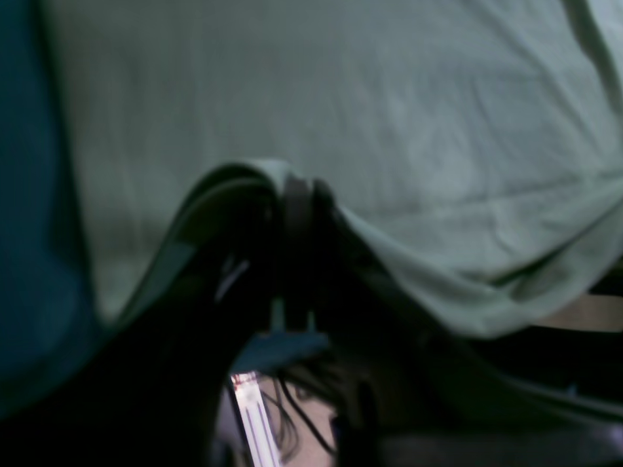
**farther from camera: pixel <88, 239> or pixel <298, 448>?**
Pixel <298, 448>

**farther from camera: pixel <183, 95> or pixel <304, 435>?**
Pixel <304, 435>

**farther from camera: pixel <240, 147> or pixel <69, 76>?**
Pixel <240, 147>

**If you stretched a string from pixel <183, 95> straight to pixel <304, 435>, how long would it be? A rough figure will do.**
96cm

